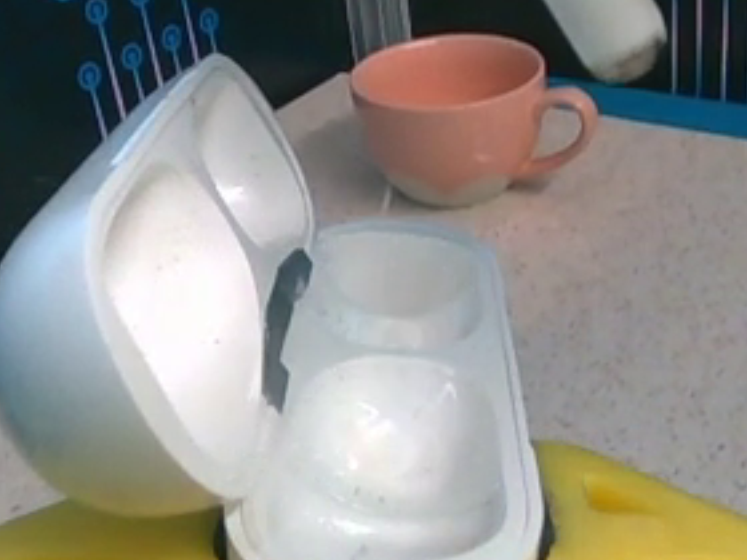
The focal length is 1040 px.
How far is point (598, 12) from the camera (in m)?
0.063
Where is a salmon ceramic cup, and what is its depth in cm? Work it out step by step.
Pixel: (457, 110)
Endpoints: (369, 148), (546, 80)
Size in pixels = sqrt((546 - 369)^2 + (148 - 80)^2) = 190 px
Real size ≈ 11.2 cm
Depth = focal length * real size / size in pixels = 1040 * 11.2 / 190 = 61.3 cm
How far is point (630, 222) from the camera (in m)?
0.590
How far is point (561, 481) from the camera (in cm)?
7.7
